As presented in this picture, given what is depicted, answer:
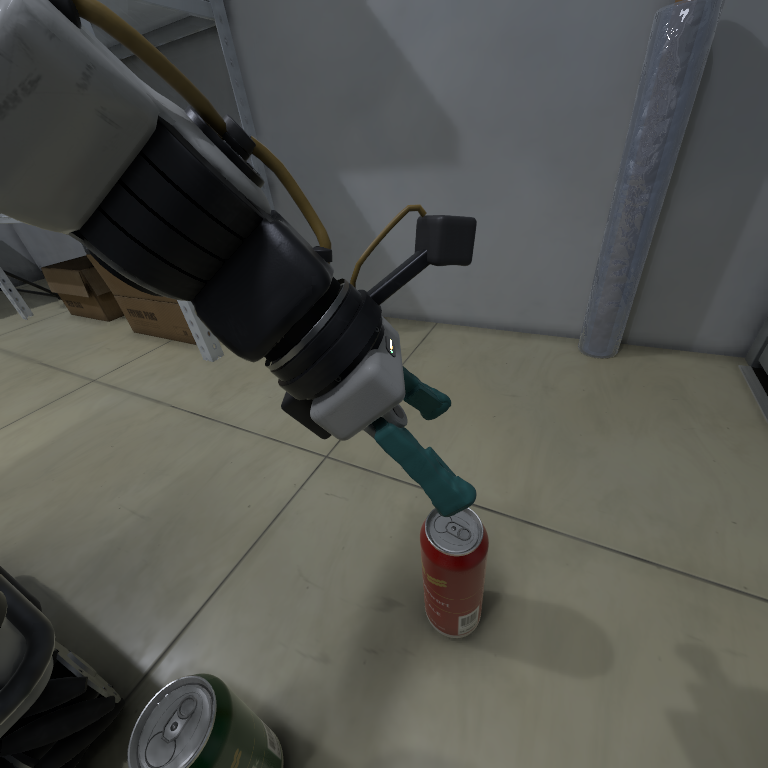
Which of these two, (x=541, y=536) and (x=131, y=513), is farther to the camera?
(x=131, y=513)

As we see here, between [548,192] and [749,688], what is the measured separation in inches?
33.28

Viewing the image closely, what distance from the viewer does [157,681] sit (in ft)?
1.317

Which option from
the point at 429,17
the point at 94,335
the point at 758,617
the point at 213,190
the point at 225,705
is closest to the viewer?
the point at 213,190

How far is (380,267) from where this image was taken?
1.080 meters

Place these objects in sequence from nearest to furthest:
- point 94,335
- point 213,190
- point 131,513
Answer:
point 213,190
point 131,513
point 94,335

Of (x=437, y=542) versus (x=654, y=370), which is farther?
(x=654, y=370)

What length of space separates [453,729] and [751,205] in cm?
95.7

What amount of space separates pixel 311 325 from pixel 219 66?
1231 mm

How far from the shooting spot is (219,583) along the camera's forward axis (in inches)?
19.19

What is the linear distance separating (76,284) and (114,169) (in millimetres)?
1629

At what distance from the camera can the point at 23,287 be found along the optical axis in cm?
201.1

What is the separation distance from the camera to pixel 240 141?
0.148 metres

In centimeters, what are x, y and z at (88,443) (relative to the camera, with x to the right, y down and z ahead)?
(-64.1, 12.9, 77.3)

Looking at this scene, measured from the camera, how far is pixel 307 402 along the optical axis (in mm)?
201

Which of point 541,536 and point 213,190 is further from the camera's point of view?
point 541,536

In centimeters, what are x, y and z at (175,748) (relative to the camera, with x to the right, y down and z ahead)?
(-13.5, 23.7, 23.1)

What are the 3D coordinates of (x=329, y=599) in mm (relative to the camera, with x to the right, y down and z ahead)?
(-70, 275, 456)

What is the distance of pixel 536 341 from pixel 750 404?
16.61 inches

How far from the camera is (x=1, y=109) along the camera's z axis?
0.093 m

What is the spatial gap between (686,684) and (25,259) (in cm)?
308.6

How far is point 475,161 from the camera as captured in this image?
82.0 centimetres

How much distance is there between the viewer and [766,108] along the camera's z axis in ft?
1.943
